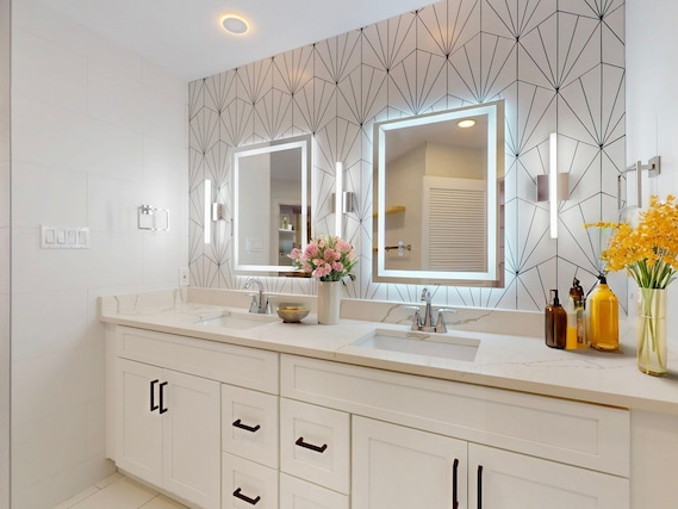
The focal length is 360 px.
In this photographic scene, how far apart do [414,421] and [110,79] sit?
2.25 meters

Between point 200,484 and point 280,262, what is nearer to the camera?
point 200,484

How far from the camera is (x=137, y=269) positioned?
2055mm

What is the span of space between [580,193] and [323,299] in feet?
3.86

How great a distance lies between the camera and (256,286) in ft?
7.04

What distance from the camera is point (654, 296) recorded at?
3.15ft

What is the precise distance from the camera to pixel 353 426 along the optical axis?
3.97ft

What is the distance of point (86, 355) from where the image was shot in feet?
5.94

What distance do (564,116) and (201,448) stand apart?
2.07m

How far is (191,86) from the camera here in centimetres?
240

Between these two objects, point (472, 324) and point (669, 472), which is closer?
point (669, 472)

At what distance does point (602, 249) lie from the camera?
140 cm

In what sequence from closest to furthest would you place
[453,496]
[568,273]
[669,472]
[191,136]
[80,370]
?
[669,472] < [453,496] < [568,273] < [80,370] < [191,136]

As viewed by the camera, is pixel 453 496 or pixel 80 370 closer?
pixel 453 496

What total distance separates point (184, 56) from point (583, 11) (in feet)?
6.62

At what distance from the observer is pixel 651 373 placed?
999mm

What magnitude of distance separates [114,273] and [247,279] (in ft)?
2.36

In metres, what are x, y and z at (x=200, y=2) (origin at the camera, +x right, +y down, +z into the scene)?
(-0.65, -1.18, 1.64)

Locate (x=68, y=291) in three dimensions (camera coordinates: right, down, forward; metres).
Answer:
(-1.34, 0.18, 1.72)

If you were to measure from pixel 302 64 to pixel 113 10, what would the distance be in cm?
94

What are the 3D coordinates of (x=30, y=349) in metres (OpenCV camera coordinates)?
(-1.42, 0.44, 1.59)

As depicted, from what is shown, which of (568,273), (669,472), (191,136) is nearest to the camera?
(669,472)

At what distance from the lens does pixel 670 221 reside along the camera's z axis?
90cm
